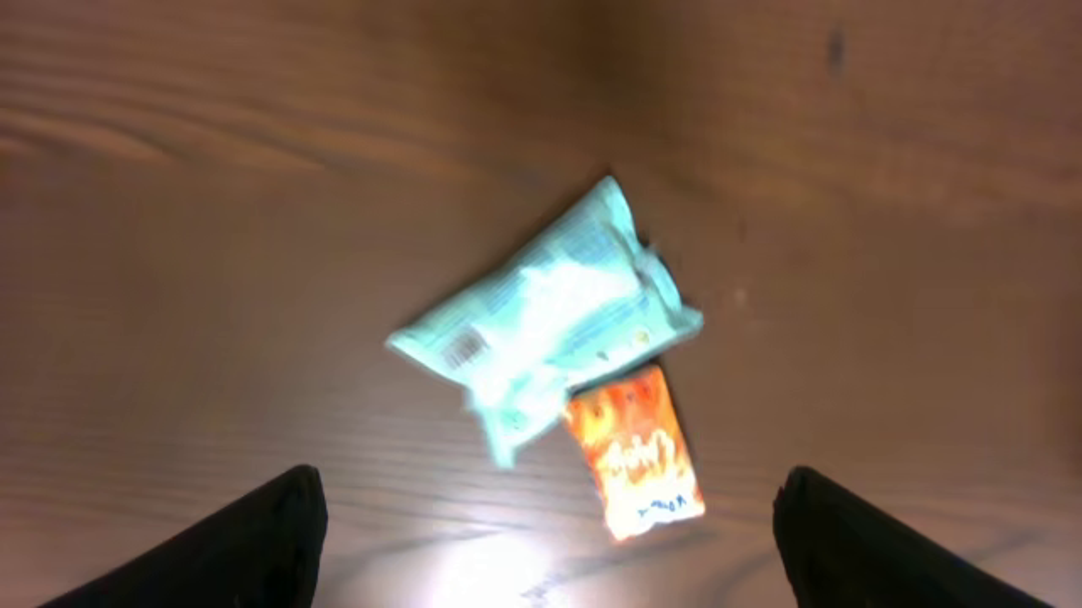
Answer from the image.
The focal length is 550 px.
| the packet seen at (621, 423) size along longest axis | 0.072 meters. |
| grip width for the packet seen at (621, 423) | 0.046 meters. |
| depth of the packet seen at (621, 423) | 0.258 meters. |
